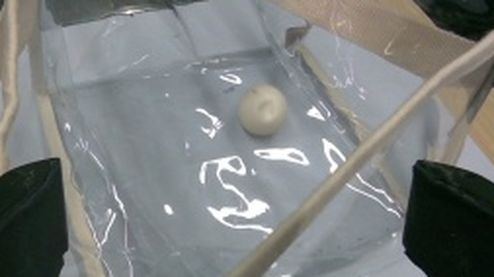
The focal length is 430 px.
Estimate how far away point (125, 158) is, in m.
0.33
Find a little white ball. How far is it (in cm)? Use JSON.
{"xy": [262, 108], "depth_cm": 35.9}
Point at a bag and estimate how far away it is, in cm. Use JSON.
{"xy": [217, 215], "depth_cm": 31.1}
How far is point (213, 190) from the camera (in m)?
0.32
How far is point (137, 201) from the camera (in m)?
0.31
